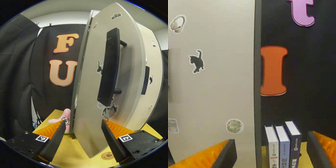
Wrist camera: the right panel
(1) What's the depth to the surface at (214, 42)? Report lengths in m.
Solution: 0.358 m
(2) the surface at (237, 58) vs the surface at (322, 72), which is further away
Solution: the surface at (322, 72)
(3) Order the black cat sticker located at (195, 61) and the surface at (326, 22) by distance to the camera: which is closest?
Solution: the black cat sticker located at (195, 61)
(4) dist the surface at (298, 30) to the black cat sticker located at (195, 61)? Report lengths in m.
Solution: 0.713 m
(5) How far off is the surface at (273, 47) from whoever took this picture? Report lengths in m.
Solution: 0.830 m
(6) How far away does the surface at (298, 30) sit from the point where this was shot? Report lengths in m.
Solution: 0.852 m
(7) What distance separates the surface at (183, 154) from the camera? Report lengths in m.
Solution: 0.407 m
